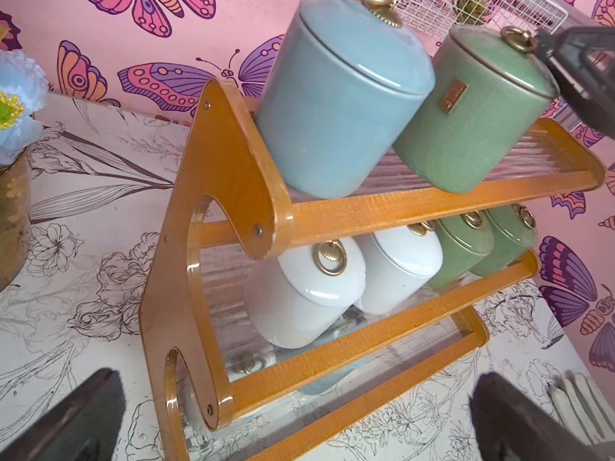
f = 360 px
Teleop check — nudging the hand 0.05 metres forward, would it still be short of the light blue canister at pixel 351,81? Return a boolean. True
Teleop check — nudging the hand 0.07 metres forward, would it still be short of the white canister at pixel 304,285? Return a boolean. True
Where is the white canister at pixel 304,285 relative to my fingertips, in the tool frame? Move 0.003 metres right, 0.073 metres down and 0.122 metres forward.
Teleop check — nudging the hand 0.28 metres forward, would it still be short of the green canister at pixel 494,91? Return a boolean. False
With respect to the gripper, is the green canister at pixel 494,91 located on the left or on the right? Right for the green canister at pixel 494,91.
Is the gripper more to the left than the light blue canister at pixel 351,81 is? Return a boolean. True
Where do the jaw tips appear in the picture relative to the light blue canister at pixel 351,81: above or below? In the picture, the jaw tips are below the light blue canister at pixel 351,81.
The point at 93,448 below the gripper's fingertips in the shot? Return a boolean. True.
